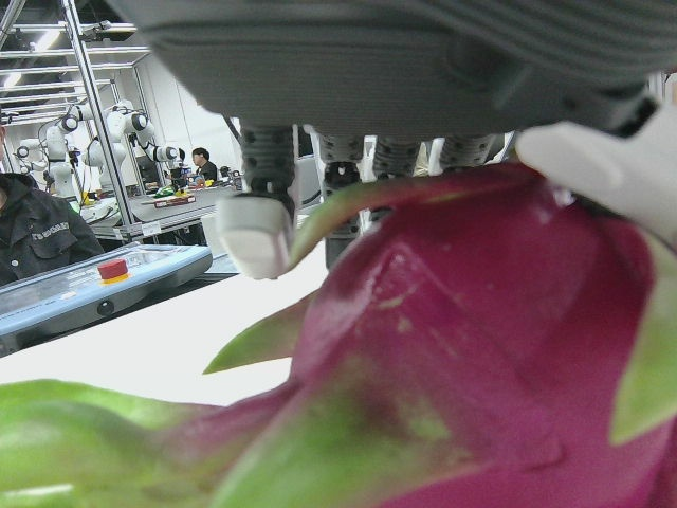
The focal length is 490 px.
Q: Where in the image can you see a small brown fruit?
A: I can't find the small brown fruit in this picture.
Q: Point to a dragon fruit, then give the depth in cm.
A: x=477, y=348, 8.4 centimetres
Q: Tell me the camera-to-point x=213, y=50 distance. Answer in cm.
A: Approximately 7.7 centimetres
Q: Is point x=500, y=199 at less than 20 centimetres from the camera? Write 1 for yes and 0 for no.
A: 1
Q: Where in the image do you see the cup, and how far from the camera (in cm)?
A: I can't find the cup in this picture.
